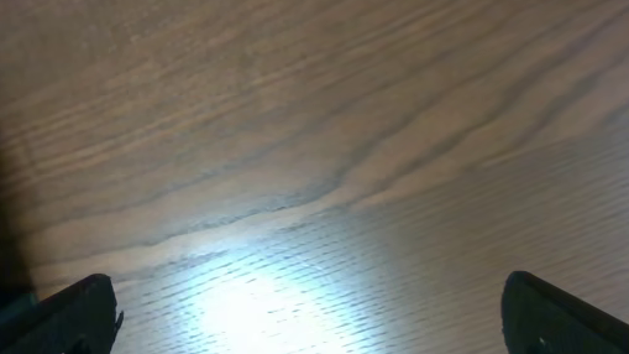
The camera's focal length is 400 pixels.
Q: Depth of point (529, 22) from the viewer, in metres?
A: ~0.208m.
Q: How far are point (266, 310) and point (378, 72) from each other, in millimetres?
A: ~158mm.
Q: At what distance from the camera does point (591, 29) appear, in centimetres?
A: ~20.9cm.
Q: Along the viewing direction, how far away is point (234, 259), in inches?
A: ~9.6in.
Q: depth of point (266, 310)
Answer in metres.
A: ~0.252m.
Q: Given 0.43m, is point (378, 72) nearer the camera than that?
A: Yes.
